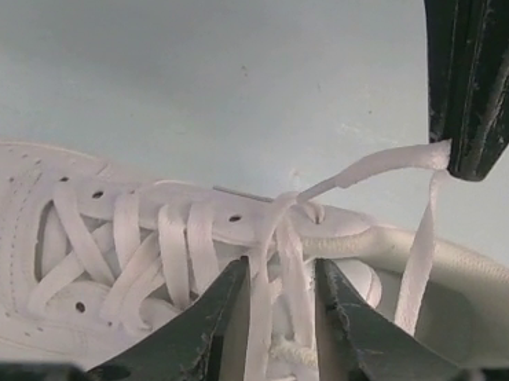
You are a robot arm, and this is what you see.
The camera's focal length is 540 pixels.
remaining gripper advance to the shoe at 14,251 - 27mm
the shoe at 14,251 left-right relation to gripper - left
